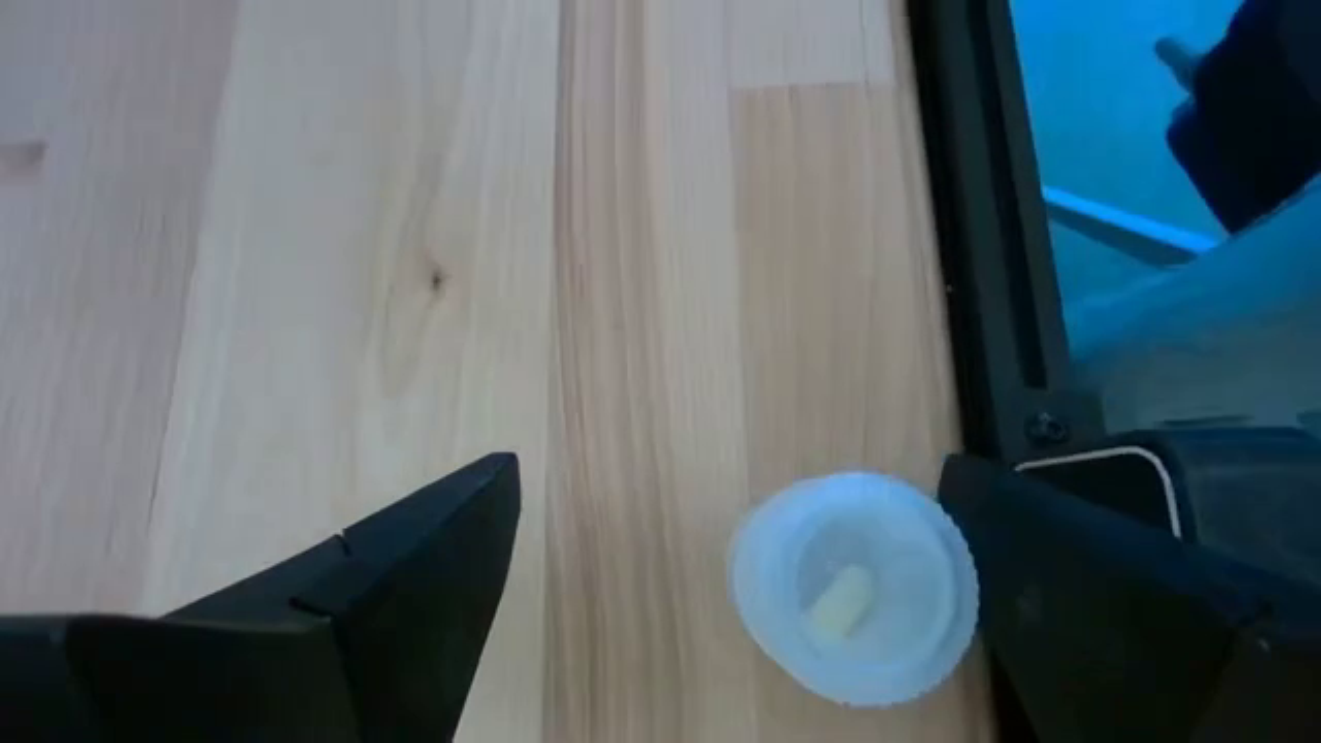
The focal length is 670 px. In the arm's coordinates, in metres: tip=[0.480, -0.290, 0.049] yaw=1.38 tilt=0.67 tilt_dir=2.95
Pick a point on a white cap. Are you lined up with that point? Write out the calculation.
White cap: at (851, 560)
Where the gripper would land, going straight down: (711, 526)
Gap right in the picture ≈ 0.016 m
Gap up in the picture ≈ -0.011 m
Picture right, in the arm's axes = (cos(yaw), sin(yaw)) = (cos(1.38), sin(1.38)) = (0.190, 0.982)
Picture up, in the arm's axes = (-sin(yaw), cos(yaw)) = (-0.982, 0.190)
Move = gap right · picture right + gap up · picture up = 0.016 · (0.190, 0.982) + (-0.011) · (-0.982, 0.190) = (0.014, 0.014) m
Target = tip + move = (0.480, -0.290) + (0.014, 0.014) = (0.494, -0.276) m
Distance to move = √(0.014² + 0.014²) = 0.01980 m
Lined up (within 0.02 m)? 0.01980 < 0.02, so yes
